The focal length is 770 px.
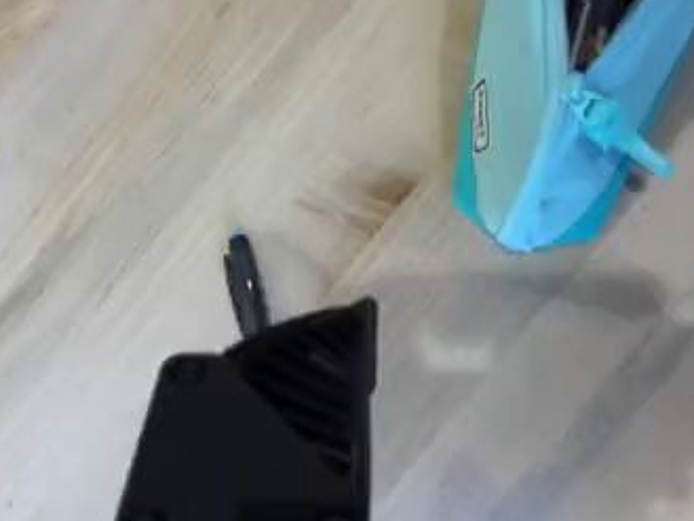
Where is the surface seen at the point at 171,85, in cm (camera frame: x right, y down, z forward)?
(-9.6, -9.7, 43.2)

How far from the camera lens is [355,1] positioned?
0.42m

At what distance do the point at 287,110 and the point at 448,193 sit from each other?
9.8 centimetres

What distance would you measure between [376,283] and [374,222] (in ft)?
0.11

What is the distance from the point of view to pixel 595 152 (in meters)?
0.33

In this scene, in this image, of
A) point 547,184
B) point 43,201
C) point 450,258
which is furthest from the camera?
point 43,201

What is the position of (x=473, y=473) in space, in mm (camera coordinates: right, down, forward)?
(64, 107, 383)

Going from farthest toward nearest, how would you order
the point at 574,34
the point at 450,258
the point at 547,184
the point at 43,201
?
1. the point at 43,201
2. the point at 450,258
3. the point at 574,34
4. the point at 547,184

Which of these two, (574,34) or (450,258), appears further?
(450,258)

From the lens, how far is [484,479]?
382 mm

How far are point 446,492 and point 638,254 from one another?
0.15m

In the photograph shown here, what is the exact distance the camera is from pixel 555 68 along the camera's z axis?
30.3cm

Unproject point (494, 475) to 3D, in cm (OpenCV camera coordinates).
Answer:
(7.4, 10.8, 38.1)

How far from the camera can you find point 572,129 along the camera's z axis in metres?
0.31

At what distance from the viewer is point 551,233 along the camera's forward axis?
35.7cm

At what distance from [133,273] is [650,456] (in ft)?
0.93

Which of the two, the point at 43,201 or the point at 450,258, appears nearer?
the point at 450,258

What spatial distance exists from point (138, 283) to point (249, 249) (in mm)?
66

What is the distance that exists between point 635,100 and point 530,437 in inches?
6.68

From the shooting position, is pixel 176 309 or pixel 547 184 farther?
pixel 176 309

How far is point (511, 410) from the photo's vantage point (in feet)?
1.26

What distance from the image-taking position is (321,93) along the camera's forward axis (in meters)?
0.42

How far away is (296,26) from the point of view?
424mm
